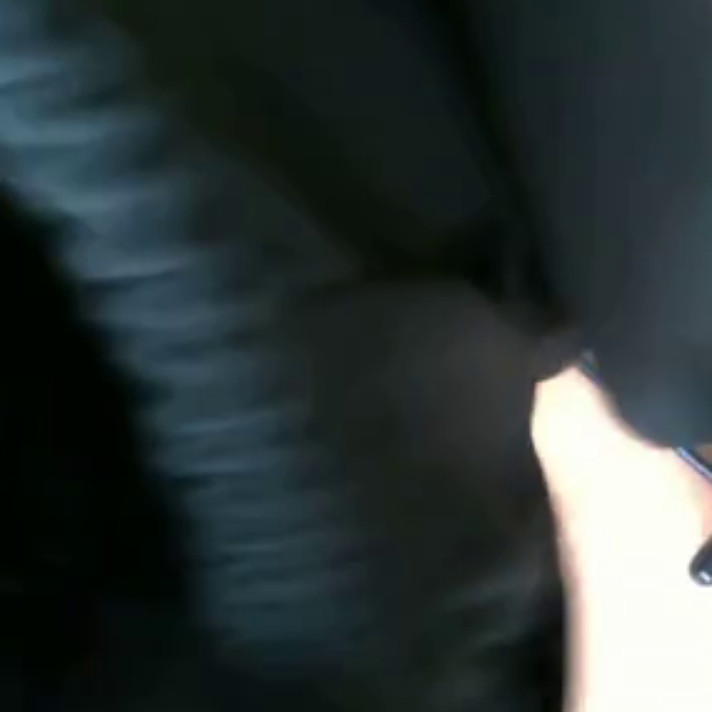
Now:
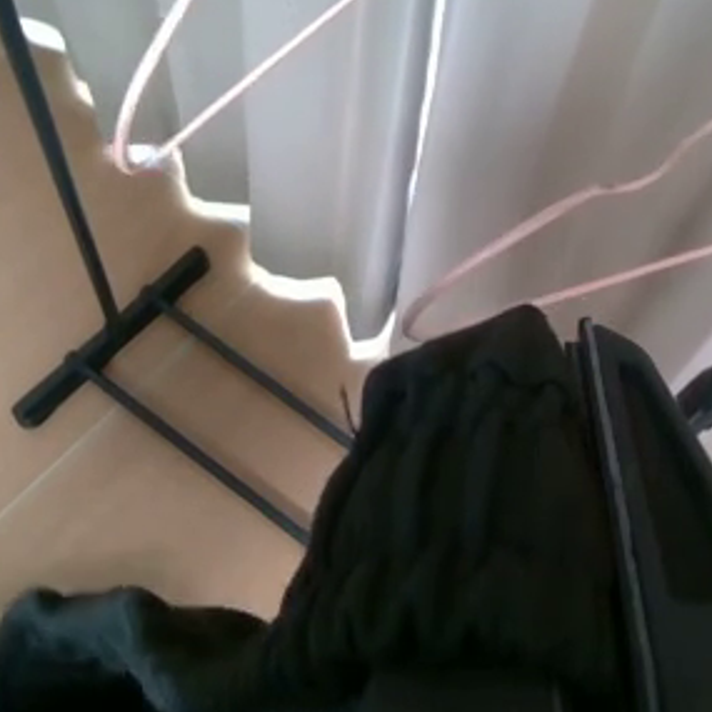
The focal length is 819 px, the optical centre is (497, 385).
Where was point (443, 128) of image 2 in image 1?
out of view
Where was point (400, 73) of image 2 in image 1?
out of view
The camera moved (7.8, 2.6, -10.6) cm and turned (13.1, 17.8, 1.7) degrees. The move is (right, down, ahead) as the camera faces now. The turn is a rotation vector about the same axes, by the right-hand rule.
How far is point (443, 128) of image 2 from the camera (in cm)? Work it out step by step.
Same point in image 1: out of view, so can't triangulate
Estimated depth ≈ 89.5 cm
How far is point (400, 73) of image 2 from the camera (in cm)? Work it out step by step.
Same point in image 1: out of view, so can't triangulate
Estimated depth ≈ 86.7 cm
